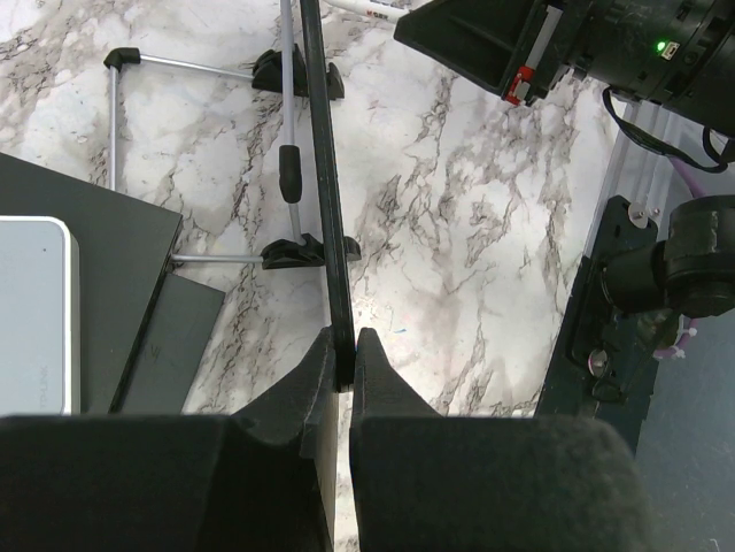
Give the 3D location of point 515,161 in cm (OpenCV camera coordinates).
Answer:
(14.3, -11.9, 44.6)

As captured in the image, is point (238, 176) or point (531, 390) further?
point (531, 390)

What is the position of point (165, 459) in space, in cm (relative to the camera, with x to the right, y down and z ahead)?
(-1.5, 1.3, 3.2)

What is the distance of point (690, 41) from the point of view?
0.654 ft

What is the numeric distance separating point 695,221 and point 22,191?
0.456 meters

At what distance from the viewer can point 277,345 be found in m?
0.322

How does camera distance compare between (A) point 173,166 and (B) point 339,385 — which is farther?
(A) point 173,166

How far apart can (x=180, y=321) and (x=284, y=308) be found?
75 mm

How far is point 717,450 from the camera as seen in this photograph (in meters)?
0.468

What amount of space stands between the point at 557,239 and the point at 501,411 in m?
0.181

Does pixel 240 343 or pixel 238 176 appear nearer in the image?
pixel 240 343

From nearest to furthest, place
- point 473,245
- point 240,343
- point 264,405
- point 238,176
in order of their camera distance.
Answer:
point 264,405
point 240,343
point 238,176
point 473,245

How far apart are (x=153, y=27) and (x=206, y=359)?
25.0 centimetres

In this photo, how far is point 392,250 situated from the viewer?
373 millimetres

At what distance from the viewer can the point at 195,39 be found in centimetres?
34.4

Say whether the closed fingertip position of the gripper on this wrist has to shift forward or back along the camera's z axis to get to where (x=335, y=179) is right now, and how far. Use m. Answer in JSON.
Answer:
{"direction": "back", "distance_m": 0.026}

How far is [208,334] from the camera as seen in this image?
0.283 metres

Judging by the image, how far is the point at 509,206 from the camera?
432mm

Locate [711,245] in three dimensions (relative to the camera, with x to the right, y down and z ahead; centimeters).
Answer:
(25.7, -2.7, 33.6)

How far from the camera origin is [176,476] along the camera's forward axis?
32 millimetres

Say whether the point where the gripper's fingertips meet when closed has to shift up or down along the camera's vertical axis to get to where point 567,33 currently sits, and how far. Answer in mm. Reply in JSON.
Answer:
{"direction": "up", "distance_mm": 136}

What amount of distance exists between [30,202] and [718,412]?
2.082ft

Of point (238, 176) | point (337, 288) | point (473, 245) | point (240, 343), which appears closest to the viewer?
point (337, 288)

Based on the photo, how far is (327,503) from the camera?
0.093 metres

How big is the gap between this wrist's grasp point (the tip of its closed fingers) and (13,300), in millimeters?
170

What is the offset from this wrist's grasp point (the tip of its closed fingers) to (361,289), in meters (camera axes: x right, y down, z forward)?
(-0.001, -0.013, 0.207)

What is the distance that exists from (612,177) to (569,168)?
0.206 feet
